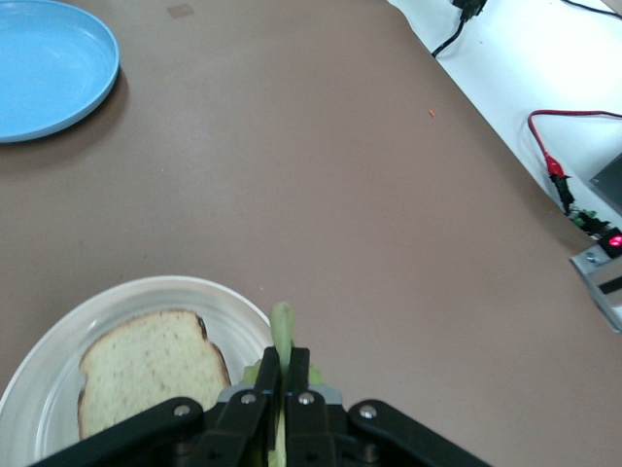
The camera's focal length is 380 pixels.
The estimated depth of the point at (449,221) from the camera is 38 cm.
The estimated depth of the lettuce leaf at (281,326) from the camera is 16 cm.
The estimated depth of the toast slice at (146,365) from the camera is 28 cm.
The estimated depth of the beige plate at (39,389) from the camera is 25 cm.
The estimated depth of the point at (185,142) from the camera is 38 cm.
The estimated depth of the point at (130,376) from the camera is 27 cm.
